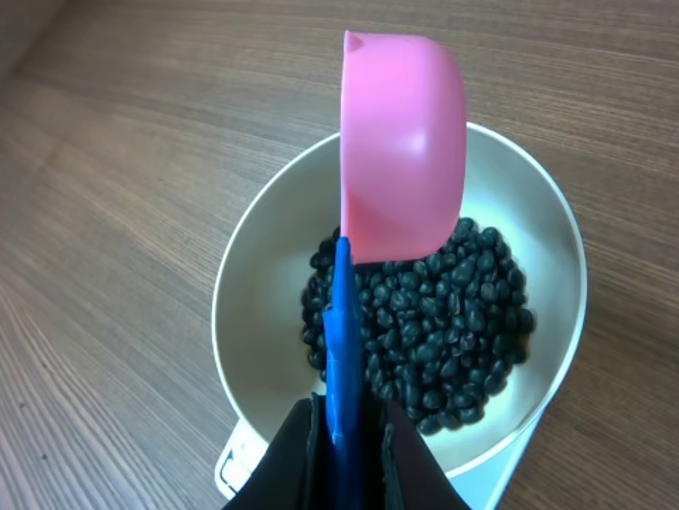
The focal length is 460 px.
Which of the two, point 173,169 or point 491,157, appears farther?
point 173,169

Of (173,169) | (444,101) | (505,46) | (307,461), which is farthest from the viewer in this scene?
(173,169)

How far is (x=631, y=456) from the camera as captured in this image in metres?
0.219

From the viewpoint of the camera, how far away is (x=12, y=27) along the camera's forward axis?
691mm

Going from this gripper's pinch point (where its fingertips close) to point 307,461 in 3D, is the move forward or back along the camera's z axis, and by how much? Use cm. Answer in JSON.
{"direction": "back", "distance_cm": 2.6}

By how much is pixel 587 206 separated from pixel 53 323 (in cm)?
46.5

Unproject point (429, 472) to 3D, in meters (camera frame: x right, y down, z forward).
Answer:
(0.013, 0.031, 0.064)

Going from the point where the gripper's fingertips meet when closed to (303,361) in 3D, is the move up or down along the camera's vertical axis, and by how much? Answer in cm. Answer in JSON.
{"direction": "down", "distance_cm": 2.5}

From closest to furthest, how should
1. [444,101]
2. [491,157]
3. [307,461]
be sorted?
1. [307,461]
2. [444,101]
3. [491,157]

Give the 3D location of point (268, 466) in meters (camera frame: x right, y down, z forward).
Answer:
(-0.010, 0.030, 0.066)

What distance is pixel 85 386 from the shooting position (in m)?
0.392

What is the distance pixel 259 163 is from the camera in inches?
15.98

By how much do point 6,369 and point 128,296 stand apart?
0.154 metres

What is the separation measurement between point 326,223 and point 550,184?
0.430 ft

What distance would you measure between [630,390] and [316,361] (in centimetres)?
16.4

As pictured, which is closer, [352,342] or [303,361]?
[352,342]

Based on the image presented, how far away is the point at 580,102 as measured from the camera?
0.300m

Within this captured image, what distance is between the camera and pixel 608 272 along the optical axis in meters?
0.255

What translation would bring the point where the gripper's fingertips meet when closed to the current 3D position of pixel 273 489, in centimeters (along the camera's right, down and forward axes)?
(-1.1, -0.4, -3.5)

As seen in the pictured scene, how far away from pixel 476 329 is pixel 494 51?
23.6 centimetres

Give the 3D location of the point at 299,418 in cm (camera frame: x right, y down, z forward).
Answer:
(-0.7, 2.9, 8.1)

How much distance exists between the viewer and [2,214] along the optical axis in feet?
1.836

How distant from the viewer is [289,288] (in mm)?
266

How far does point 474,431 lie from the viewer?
205 millimetres

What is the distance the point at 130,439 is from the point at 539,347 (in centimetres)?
30.5

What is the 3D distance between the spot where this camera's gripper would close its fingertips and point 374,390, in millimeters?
138

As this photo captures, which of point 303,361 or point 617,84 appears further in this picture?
point 617,84
